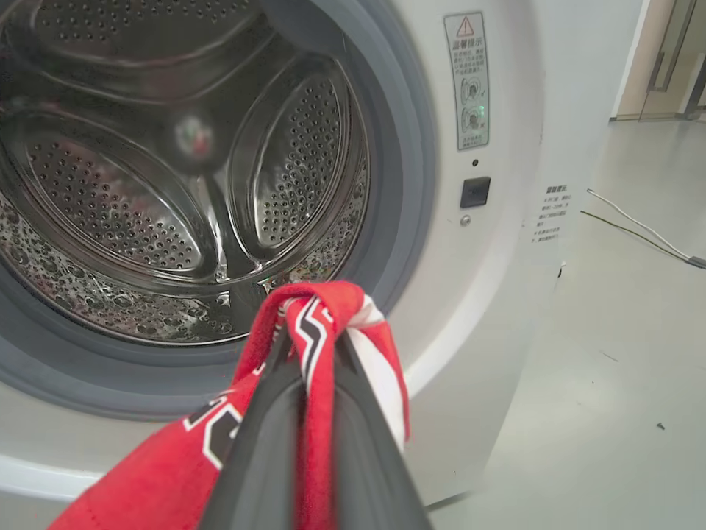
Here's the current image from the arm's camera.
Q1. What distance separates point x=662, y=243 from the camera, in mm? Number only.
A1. 1281

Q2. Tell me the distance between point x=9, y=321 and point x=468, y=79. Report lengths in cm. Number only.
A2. 33.8

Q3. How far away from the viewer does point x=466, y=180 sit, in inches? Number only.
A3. 10.6

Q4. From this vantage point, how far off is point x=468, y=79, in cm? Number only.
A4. 23.3

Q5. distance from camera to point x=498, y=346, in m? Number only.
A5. 0.364

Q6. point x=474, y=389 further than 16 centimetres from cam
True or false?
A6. True

